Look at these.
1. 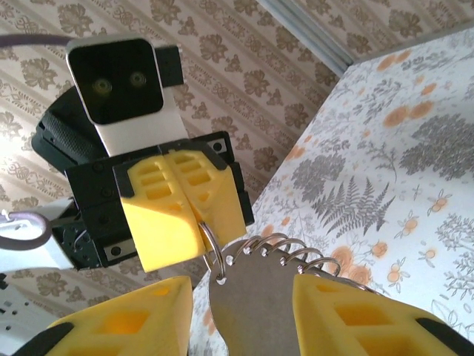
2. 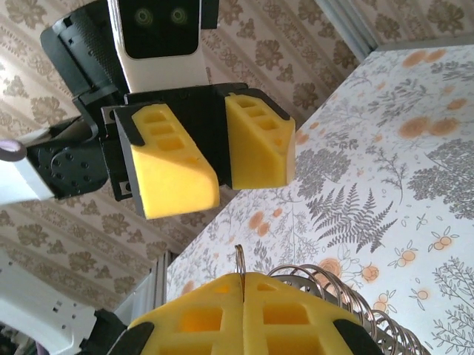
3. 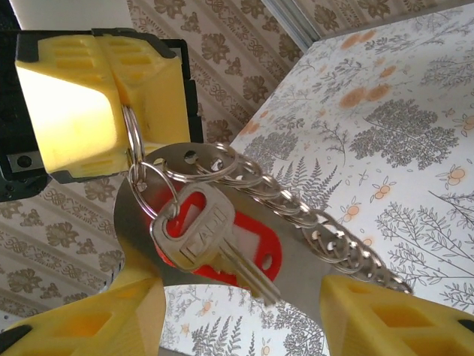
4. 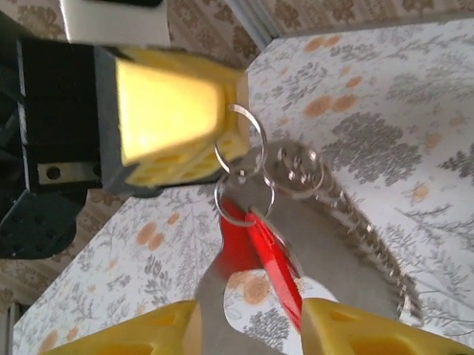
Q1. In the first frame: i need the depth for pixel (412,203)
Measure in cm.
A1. 32.8 cm or so.

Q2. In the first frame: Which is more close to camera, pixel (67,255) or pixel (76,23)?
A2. I'd say pixel (67,255).

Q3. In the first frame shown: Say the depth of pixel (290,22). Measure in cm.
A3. Approximately 71.4 cm.

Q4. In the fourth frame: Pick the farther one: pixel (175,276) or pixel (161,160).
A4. The more distant is pixel (175,276).

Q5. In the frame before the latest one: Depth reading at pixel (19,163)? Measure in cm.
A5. The camera is 14.3 cm from pixel (19,163).

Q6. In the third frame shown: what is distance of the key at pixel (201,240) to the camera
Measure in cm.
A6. Around 8.3 cm.

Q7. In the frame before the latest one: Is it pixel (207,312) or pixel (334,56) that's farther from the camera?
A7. That would be pixel (334,56).

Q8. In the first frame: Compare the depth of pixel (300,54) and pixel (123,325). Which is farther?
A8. Pixel (300,54) sits farther back.

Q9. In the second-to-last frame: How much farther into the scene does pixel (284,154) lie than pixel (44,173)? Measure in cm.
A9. 32.1 cm farther.

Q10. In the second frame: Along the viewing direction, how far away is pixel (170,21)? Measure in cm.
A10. Maybe 15.3 cm.

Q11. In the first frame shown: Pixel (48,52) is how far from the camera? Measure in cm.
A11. Depth: 62.6 cm.

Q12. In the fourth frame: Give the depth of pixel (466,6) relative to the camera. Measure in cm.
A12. The camera is 45.1 cm from pixel (466,6).

